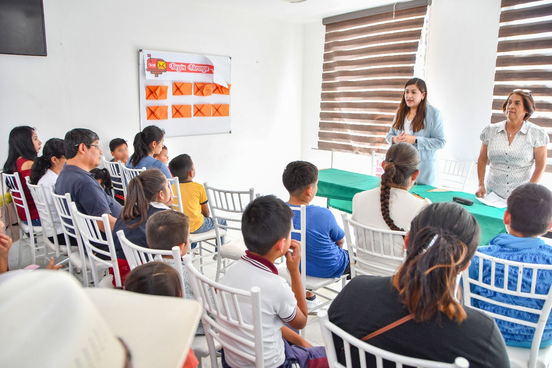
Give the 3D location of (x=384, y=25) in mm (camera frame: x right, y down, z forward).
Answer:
(1340, -1948, 4539)

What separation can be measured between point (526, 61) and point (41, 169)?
4291 mm

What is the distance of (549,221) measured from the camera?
4.85ft

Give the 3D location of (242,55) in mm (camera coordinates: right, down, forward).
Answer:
(-449, -1726, 4953)

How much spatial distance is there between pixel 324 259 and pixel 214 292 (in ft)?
3.12

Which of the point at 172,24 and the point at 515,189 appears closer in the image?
the point at 515,189

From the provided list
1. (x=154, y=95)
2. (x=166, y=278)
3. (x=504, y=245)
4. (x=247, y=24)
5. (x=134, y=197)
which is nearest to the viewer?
(x=166, y=278)

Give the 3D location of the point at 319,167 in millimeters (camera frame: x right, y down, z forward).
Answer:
(683, -256, 5754)

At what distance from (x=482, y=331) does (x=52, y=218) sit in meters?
2.59

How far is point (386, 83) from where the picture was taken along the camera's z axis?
15.1 feet

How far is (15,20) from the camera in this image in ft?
10.5

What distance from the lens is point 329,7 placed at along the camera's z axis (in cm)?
457

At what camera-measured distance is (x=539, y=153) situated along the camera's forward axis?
8.98 ft

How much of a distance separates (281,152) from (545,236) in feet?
11.7

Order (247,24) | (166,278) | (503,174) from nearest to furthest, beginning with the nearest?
1. (166,278)
2. (503,174)
3. (247,24)

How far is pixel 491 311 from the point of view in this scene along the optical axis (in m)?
1.52

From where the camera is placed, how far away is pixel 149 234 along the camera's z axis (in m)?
1.67

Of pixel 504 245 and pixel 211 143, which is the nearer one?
pixel 504 245

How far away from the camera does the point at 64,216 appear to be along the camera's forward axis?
7.36 ft

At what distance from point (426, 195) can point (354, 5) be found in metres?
2.92

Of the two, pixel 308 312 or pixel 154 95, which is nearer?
pixel 308 312

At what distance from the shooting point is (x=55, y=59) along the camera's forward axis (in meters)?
3.52

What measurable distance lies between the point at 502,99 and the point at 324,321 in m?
3.62
